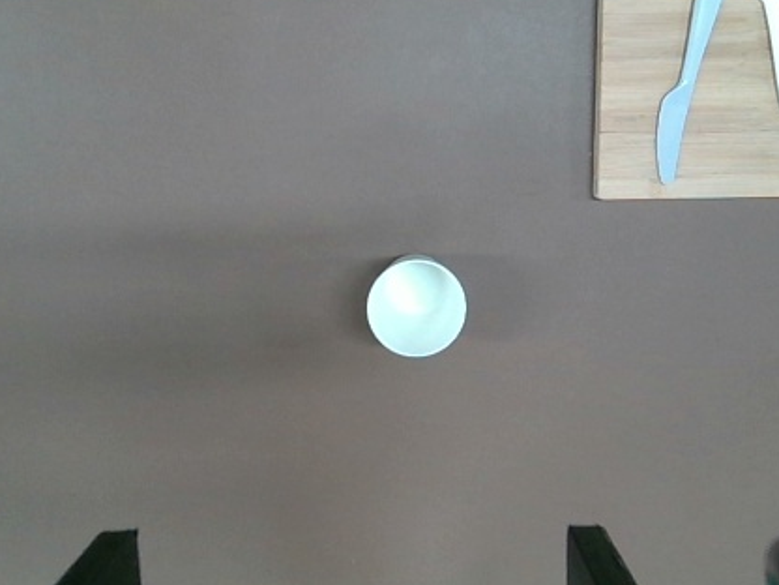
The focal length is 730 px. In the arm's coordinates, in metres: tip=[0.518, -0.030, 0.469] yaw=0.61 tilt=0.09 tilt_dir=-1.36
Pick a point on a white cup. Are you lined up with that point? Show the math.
White cup: at (416, 299)
Going straight down, the gripper lands at: (402, 235)
Offset right in the image ≈ 0.012 m
Offset up in the image ≈ -0.045 m
Image right, in the arm's axes = (cos(yaw), sin(yaw)) = (cos(0.61), sin(0.61)) = (0.820, 0.573)
Image up, in the arm's axes = (-sin(yaw), cos(yaw)) = (-0.573, 0.820)
Move = offset right * image right + offset up * image up = 0.012 * (0.820, 0.573) + (-0.045) * (-0.573, 0.820) = (0.036, -0.030) m
Goal = tip + move = (0.518, -0.030) + (0.036, -0.030) = (0.554, -0.060) m
Length of the move = sqrt(0.036^2 + (-0.030)^2) = 0.047 m
Lined up (within 0.02 m)? 0.047 >= 0.02, so no
